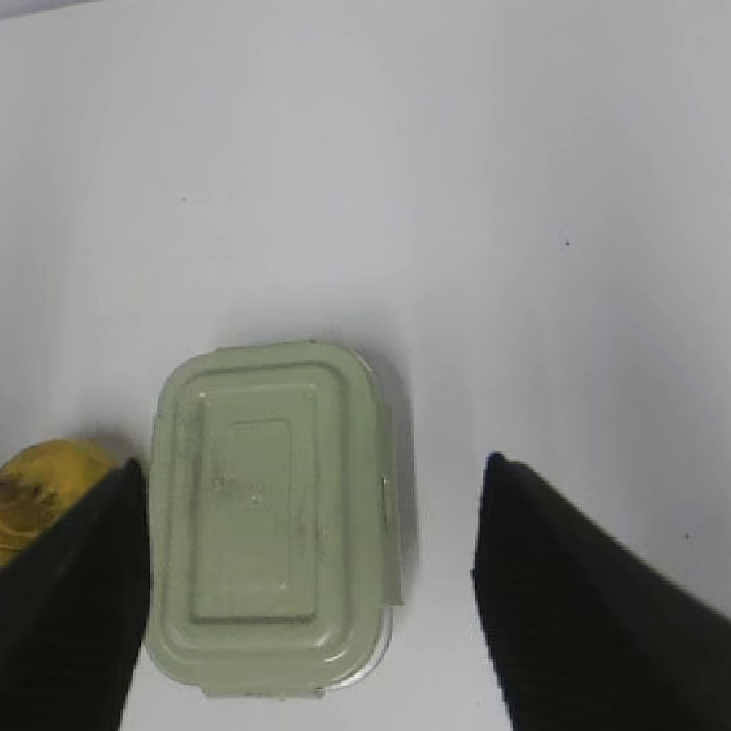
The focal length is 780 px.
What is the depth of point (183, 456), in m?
0.34
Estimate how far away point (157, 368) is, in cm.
42.5
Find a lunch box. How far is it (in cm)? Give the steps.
Pixel: (272, 517)
Edge pixels: (276, 696), (282, 342)
Size in pixels = sqrt((282 - 276)^2 + (696 - 342)^2) = 354 px
Physical size: about 14.3 cm
Depth = focal length * physical size / size in pixels = 780 * 14.3 / 354 = 31.5 cm
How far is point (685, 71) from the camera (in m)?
0.40
